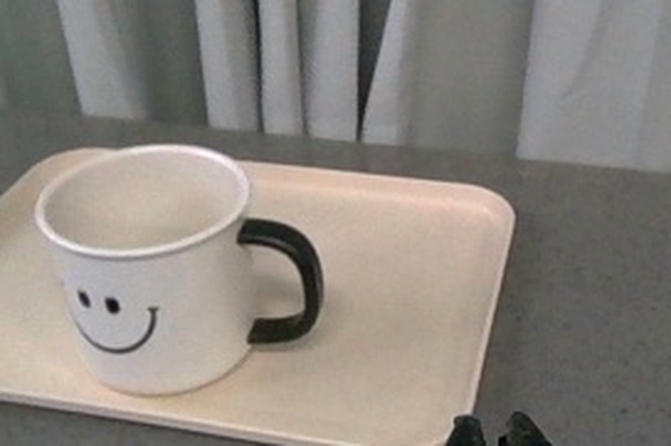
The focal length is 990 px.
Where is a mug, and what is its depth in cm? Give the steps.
Location: (176, 324)
Edge pixels: (143, 145), (224, 373)
Size in pixels = √((224 − 143)² + (373 − 145)²) = 242 px
Actual size ≈ 11.8 cm
Depth = focal length × actual size ÷ size in pixels = 990 × 11.8 ÷ 242 = 48.3 cm
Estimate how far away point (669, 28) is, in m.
0.585
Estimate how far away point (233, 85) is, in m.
0.677
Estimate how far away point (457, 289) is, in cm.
53.5
